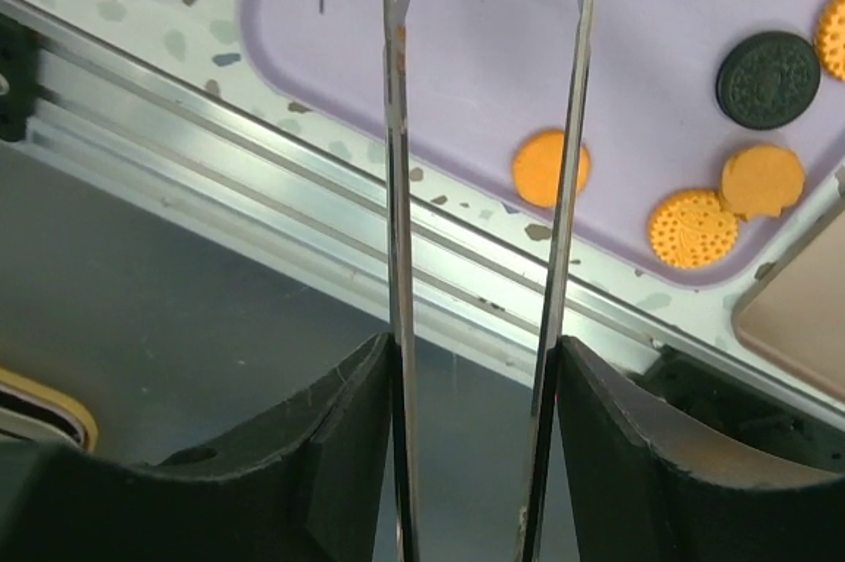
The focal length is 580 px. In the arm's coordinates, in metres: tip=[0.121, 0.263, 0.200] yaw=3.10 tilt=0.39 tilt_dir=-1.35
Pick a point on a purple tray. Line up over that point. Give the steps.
Purple tray: at (469, 53)
Going straight down, the gripper lands at: (516, 149)
Error right in the picture: about -0.024 m
Error up in the picture: about 0.049 m
Picture right, in the arm's axes = (cos(yaw), sin(yaw)) = (cos(3.10), sin(3.10)) = (-0.999, 0.042)
Picture up, in the arm's axes = (-sin(yaw), cos(yaw)) = (-0.042, -0.999)
Move = error right * picture right + error up * picture up = -0.024 * (-0.999, 0.042) + 0.049 * (-0.042, -0.999) = (0.022, -0.050) m
Target = tip + move = (0.121, 0.263) + (0.022, -0.050) = (0.143, 0.213) m
Length of the move = sqrt(0.022^2 + (-0.050)^2) = 0.055 m
Already lined up (within 0.02 m)? 0.055 >= 0.02, so no
